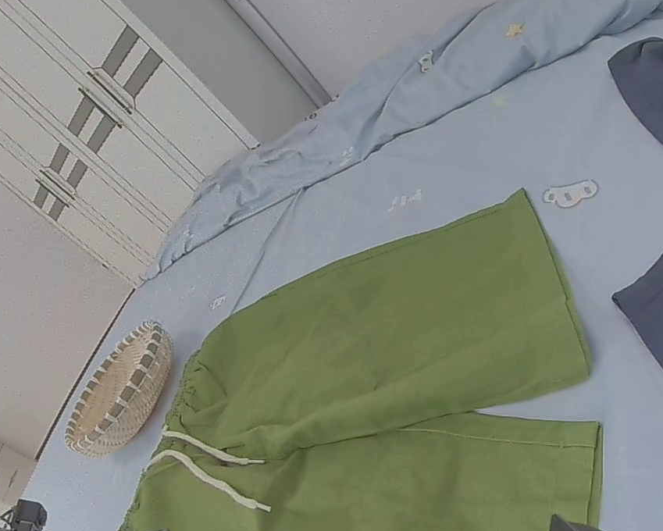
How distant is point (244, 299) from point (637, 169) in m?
0.57

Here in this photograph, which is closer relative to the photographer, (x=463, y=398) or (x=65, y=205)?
(x=463, y=398)

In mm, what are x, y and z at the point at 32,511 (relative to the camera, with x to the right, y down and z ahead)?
(-371, 279, 367)

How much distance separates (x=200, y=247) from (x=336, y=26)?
3.657ft

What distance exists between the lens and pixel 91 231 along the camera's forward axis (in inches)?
86.12

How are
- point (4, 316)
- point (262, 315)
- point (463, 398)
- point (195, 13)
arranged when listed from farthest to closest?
1. point (4, 316)
2. point (195, 13)
3. point (262, 315)
4. point (463, 398)

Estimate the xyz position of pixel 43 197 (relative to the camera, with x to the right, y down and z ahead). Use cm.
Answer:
(-164.7, -43.7, 207.2)

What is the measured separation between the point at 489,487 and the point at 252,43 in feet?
6.08

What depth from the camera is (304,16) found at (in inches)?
62.95

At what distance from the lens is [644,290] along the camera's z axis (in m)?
0.23

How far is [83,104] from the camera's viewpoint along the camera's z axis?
154.1cm

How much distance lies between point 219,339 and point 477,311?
0.37m

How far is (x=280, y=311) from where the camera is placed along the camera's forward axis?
51.2cm

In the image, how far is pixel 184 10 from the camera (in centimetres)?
140.7

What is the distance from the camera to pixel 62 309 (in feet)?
9.20

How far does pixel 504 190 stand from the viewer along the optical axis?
1.359ft

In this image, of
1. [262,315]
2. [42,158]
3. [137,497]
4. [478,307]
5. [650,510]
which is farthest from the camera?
[42,158]

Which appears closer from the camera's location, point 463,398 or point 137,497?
point 463,398

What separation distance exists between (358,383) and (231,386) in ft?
0.75

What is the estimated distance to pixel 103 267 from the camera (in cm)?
259.5

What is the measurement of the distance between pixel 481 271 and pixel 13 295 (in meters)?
3.34

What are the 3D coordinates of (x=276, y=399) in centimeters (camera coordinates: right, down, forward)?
(-5.3, 12.6, 37.1)

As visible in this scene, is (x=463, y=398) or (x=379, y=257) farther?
(x=379, y=257)
